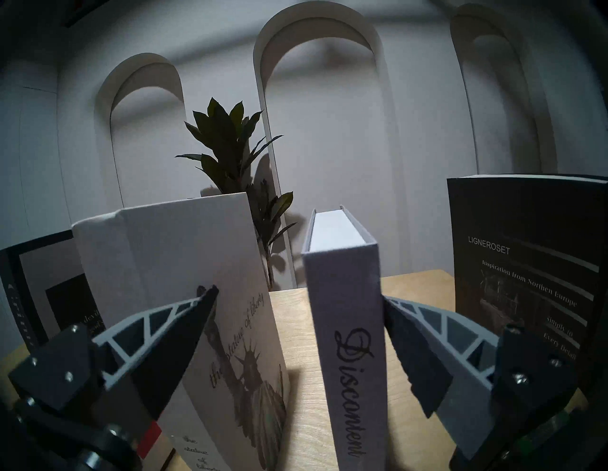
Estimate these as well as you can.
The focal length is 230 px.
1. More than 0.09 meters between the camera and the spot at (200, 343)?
yes
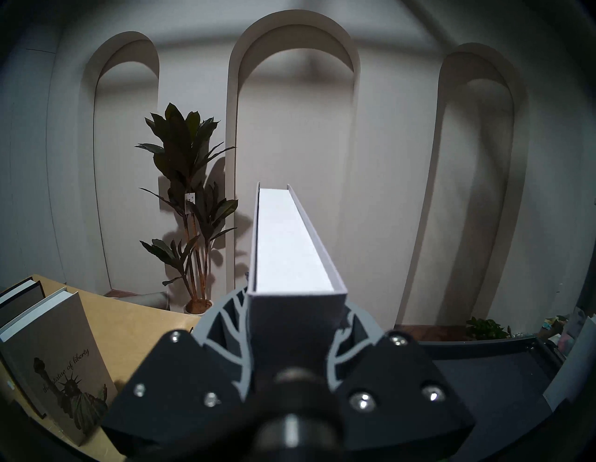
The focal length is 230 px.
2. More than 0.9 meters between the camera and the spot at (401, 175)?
yes
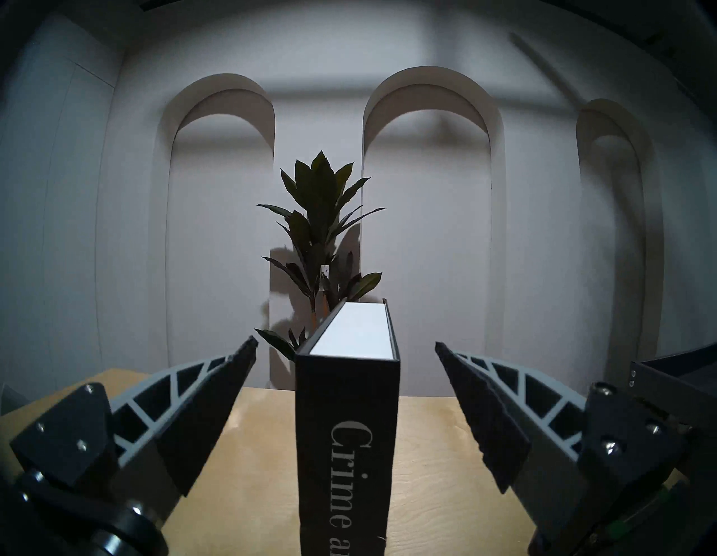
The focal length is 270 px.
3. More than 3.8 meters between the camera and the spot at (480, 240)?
no
